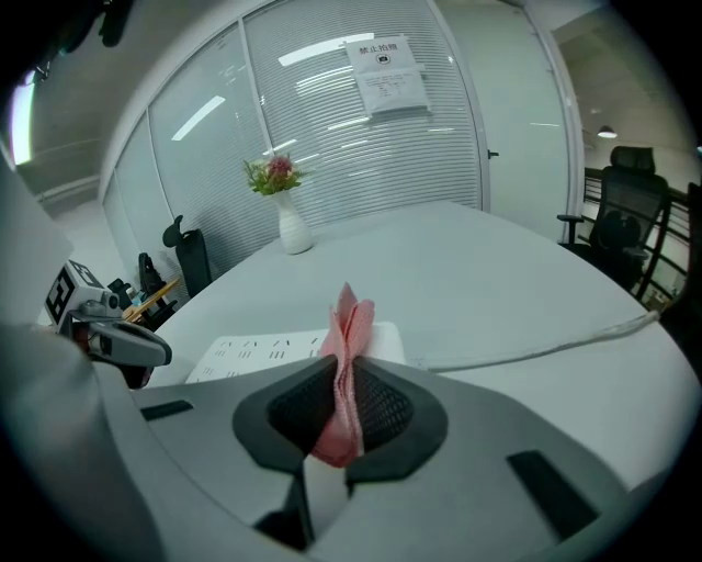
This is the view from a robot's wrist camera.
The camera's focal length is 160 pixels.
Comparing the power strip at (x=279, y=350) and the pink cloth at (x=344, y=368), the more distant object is the power strip.
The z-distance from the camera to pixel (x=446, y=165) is 71.3 cm.
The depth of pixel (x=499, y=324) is 13.3 cm.
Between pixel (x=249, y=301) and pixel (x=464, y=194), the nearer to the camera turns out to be pixel (x=249, y=301).
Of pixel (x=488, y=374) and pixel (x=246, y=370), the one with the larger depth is pixel (x=246, y=370).
